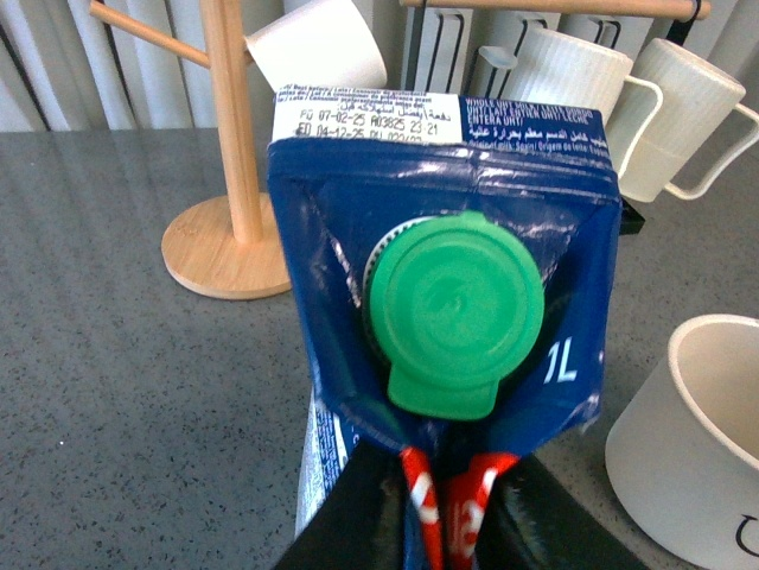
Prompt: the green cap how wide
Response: 1.1 inches

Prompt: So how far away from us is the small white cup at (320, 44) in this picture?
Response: 10.7 inches

